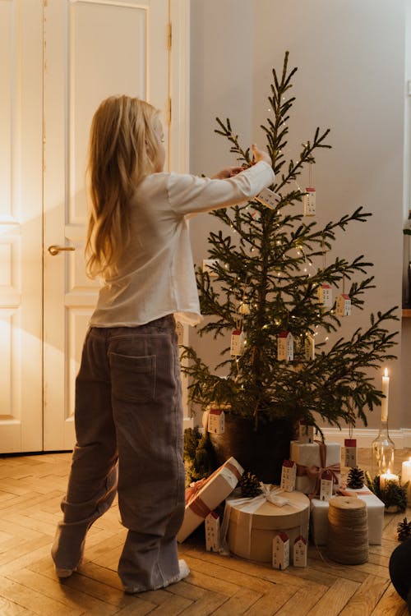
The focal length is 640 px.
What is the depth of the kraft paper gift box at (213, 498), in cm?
220.7
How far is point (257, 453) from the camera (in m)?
2.37
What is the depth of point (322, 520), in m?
2.26
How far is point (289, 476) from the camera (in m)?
2.27
